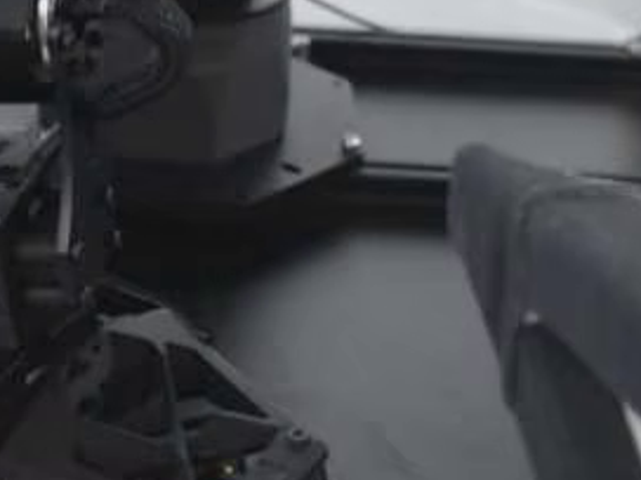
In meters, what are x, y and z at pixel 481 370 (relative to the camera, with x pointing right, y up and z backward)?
(0.064, -0.052, -0.619)

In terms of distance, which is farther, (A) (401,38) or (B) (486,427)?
(A) (401,38)

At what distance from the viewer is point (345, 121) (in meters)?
0.759

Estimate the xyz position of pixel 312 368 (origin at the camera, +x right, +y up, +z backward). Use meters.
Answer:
(-0.004, -0.051, -0.610)

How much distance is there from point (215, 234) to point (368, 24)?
0.257 meters

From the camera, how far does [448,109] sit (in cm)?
82.4

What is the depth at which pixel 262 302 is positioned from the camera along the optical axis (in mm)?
648

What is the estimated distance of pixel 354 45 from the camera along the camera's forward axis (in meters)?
0.858

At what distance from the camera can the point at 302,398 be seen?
592mm

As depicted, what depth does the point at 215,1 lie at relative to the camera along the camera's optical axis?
2.179ft

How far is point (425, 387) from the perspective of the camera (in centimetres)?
60.6

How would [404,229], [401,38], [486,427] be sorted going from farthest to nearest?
[401,38]
[404,229]
[486,427]

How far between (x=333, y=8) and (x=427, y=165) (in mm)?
206

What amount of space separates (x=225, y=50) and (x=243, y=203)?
0.230 feet

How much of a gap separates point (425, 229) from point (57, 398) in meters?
0.390

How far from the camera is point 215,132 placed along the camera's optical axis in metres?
0.695

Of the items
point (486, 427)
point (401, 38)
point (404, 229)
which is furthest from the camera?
point (401, 38)

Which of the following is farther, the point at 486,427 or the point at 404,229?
the point at 404,229

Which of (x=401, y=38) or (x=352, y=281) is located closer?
(x=352, y=281)

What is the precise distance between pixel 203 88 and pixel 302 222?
0.263 ft

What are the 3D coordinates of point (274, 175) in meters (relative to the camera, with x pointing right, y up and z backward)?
(-0.021, 0.030, -0.705)

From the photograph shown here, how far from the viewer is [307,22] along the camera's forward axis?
2.945ft

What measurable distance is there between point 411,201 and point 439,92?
12.6 centimetres
